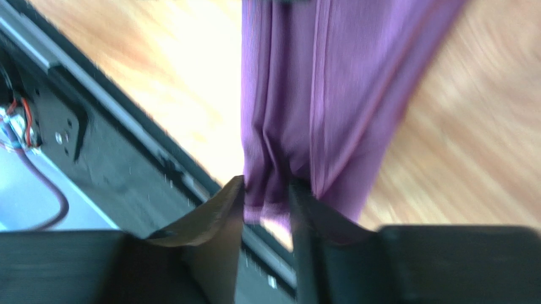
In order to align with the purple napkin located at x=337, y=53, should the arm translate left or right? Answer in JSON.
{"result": "right"}
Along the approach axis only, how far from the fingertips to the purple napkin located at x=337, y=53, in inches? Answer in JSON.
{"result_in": 1.1}
